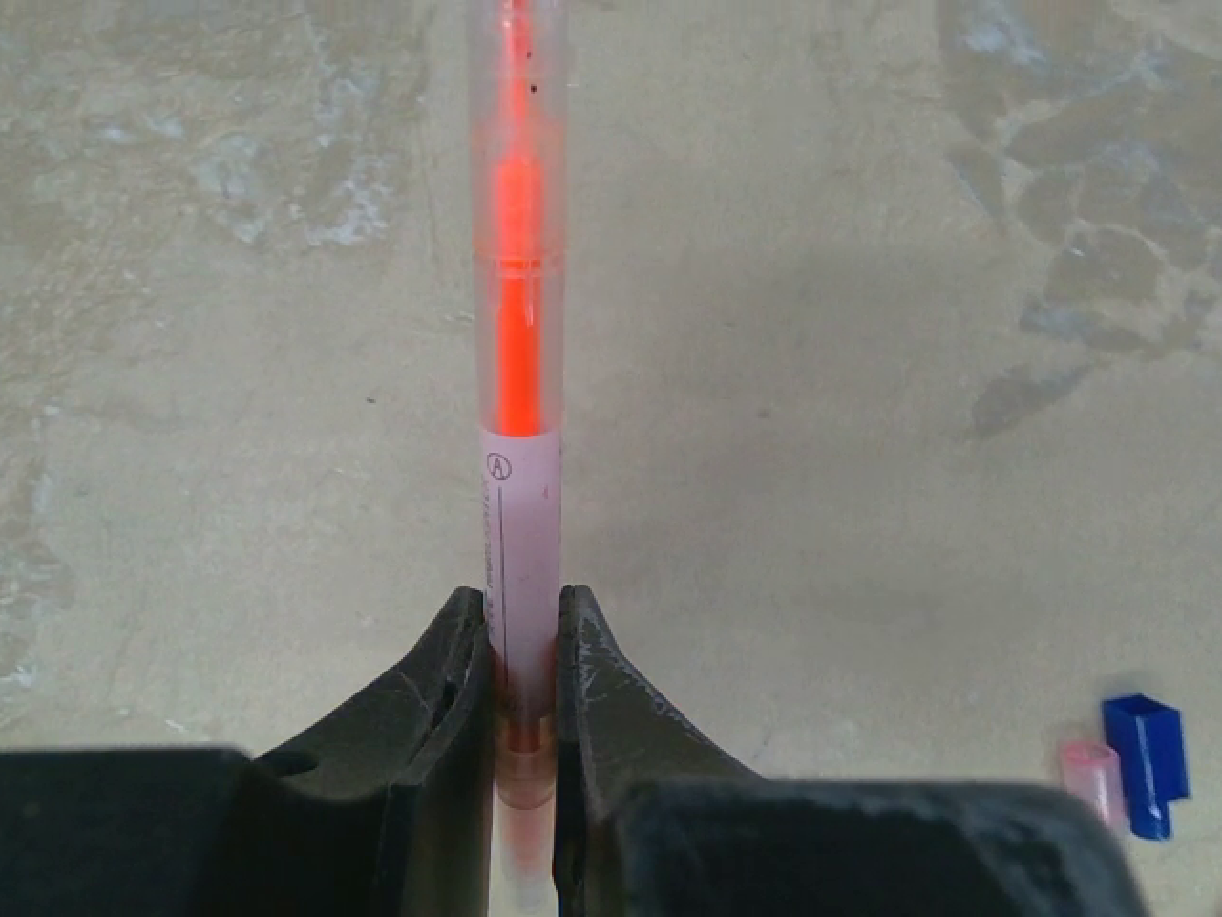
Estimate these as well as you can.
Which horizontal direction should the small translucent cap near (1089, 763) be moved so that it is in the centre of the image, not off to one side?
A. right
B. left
B. left
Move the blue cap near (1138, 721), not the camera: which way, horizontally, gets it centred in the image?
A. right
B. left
B. left
